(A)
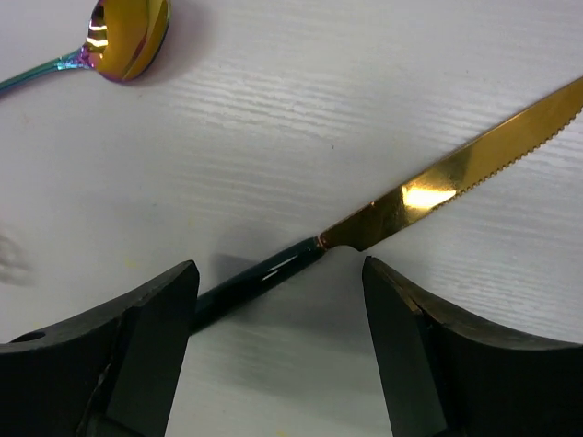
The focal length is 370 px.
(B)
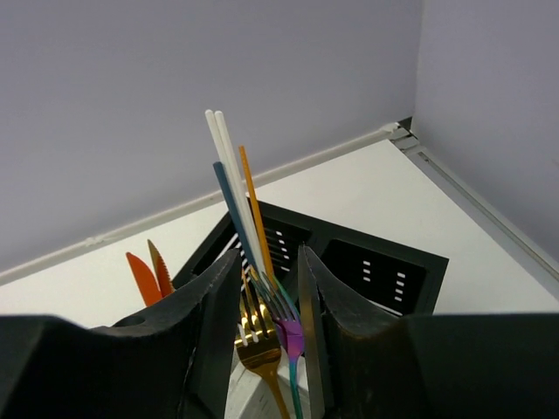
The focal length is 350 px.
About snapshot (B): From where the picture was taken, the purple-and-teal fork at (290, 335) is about 21.0cm away.
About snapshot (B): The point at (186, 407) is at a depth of 6.8cm.
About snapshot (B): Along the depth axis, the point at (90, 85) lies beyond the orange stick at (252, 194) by 8.9cm.
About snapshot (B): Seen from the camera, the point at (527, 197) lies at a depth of 40.4cm.
